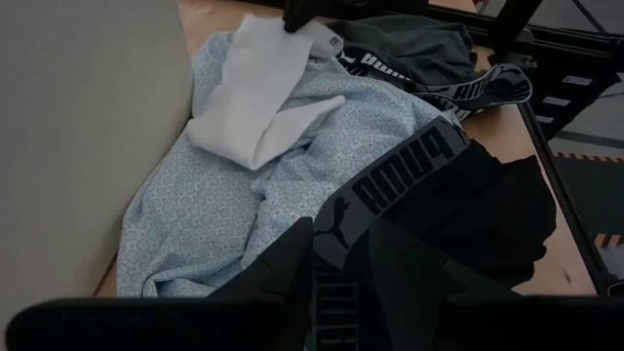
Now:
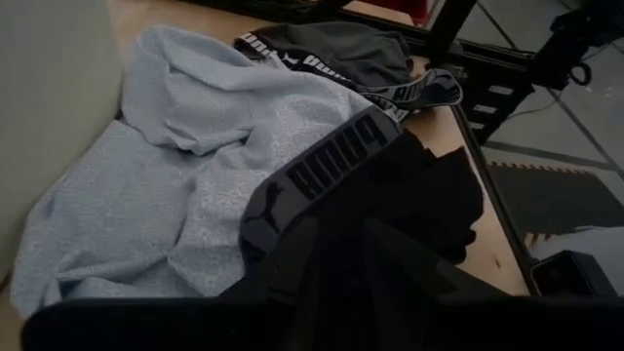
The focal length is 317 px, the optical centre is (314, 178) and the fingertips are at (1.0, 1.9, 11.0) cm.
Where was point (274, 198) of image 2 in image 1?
[342, 214]
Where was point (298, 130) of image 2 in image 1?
[362, 141]
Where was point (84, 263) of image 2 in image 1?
[170, 263]
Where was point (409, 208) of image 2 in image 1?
[475, 224]
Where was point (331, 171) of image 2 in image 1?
[395, 184]
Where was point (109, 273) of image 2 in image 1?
[192, 274]
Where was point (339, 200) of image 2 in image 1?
[404, 215]
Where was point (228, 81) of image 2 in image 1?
[289, 88]
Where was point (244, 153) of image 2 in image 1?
[307, 162]
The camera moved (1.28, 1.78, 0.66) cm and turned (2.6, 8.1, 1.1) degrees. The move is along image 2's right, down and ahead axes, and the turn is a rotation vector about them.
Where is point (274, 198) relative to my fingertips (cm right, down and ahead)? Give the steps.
Same point in image 1: (342, 214)
Lens distortion: small
With the camera's turn undone = (342, 214) rotated by (-2.6, -8.1, -1.1) degrees = (298, 228)
Disparity in y = 228 − 198 = 30 px
Pixels from centre = 228 − 178 = 50 px
Depth = (focal length × move down − pixels from centre × move ahead) ÷ disparity = (317 × 1.78 − 50 × 0.66) ÷ 30 = (564.26 − 33) ÷ 30 = 531.26 ÷ 30 = 17.7 cm
Right of the camera = (x − centre x) × depth ÷ focal length = (274 − 314) × 17.7 ÷ 317 = -2.2 cm
Down from the camera = (y − centre y) × depth ÷ focal length = (198 − 178) × 17.7 ÷ 317 = 1.1 cm
Offset = (right, down, depth) − fingertips = (-2.2, 1.1, 17.7) − (1.0, 1.9, 11.0) = (-3.2, -0.8, 6.7) cm
Is that point where the fingertips would close? no
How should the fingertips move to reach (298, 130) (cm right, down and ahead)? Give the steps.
Same point in image 1: (362, 141)
Lens distortion: small
With the camera's turn undone = (362, 141) rotated by (-2.6, -8.1, -1.1) degrees = (316, 155)
Disparity in y = 155 − 130 = 25 px
Pixels from centre = 155 − 178 = -23 px
Depth = (focal length × move down − pixels from centre × move ahead) ÷ disparity = (317 × 1.78 − (-23) × 0.66) ÷ 25 = (564.26 − (-15.18)) ÷ 25 = 579.44 ÷ 25 = 23.2 cm
Right of the camera = (x − centre x) × depth ÷ focal length = (298 − 314) × 23.2 ÷ 317 = -1.2 cm
Down from the camera = (y − centre y) × depth ÷ focal length = (130 − 178) × 23.2 ÷ 317 = -3.5 cm
Offset = (right, down, depth) − fingertips = (-1.2, -3.5, 23.2) − (1.0, 1.9, 11.0) = (-2.2, -5.4, 12.2) cm
Is that point where the fingertips would close? no
